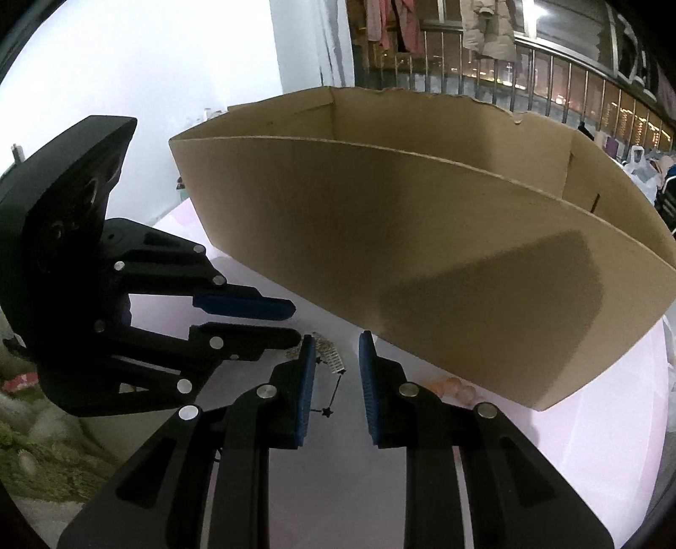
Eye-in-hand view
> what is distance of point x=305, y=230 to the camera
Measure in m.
0.121m
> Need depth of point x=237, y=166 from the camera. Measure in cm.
11.7cm
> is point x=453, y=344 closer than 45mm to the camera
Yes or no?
No
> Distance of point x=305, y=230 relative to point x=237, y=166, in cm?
5.0cm
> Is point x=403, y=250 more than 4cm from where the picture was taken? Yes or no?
Yes
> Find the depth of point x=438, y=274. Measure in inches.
3.5in
